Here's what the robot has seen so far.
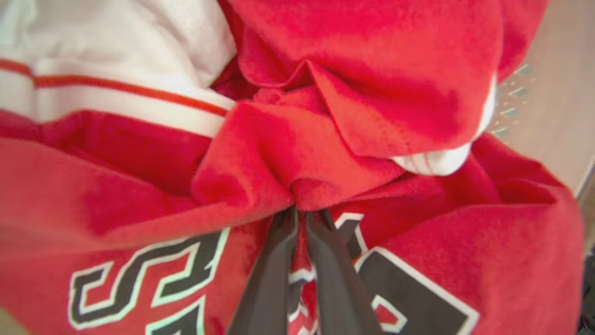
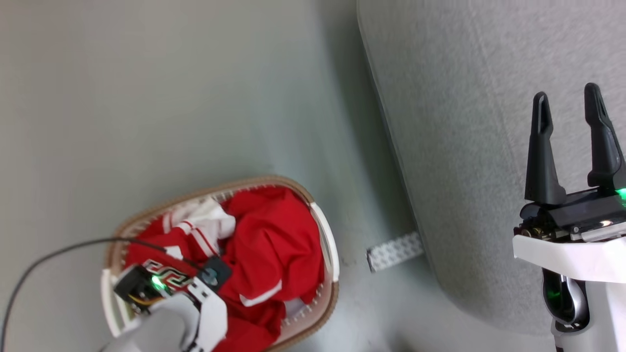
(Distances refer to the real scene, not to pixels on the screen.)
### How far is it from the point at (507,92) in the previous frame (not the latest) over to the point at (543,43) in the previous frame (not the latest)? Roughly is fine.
Roughly 28 mm

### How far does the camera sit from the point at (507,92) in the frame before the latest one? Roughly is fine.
Roughly 126 mm

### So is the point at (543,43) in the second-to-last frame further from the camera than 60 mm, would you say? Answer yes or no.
Yes

